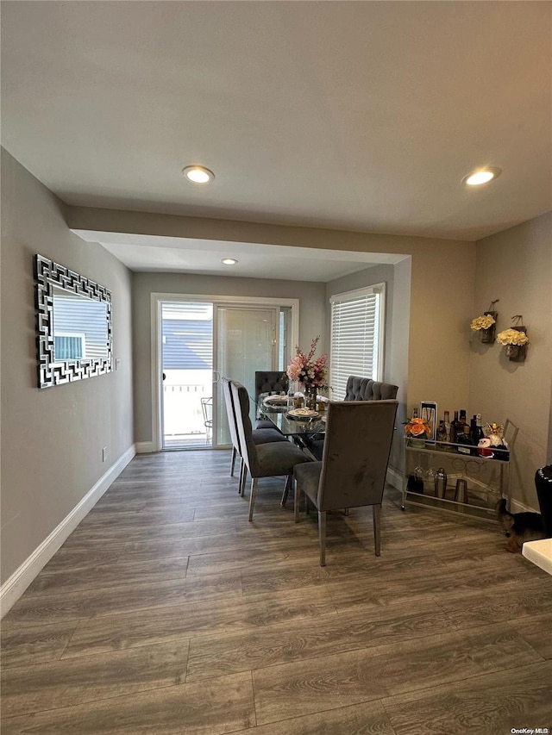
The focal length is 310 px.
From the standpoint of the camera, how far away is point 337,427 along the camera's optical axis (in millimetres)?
1930

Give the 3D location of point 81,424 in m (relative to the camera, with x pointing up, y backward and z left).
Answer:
(-0.46, -2.53, 1.59)

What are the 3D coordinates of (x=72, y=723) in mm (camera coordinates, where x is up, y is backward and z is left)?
(-1338, -1162, 763)

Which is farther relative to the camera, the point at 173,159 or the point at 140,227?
the point at 140,227

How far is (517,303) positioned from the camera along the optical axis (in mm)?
2592

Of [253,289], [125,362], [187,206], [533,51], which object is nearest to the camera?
[533,51]

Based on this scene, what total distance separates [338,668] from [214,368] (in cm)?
355

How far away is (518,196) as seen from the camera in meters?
2.09

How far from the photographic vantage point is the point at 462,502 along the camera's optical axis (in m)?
2.69

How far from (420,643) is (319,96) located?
8.21 ft

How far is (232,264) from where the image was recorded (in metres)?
3.74

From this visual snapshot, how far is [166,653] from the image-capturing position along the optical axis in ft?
4.69

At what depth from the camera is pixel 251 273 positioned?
13.8 ft

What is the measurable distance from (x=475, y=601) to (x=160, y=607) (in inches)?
69.4

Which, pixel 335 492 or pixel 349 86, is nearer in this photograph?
pixel 349 86

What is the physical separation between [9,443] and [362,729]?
2056mm

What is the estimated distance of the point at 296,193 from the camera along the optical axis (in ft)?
6.82

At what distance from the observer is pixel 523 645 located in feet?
4.90

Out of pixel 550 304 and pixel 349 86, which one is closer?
pixel 349 86

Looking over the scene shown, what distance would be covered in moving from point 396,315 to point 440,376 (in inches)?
28.9

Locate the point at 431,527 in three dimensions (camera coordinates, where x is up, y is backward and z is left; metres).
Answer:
(-1.29, -2.49, -1.25)

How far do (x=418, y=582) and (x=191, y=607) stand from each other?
1.35 metres

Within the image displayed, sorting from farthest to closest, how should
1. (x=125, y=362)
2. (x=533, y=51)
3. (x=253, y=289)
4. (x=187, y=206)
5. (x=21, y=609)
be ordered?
(x=253, y=289) > (x=125, y=362) > (x=187, y=206) > (x=21, y=609) > (x=533, y=51)
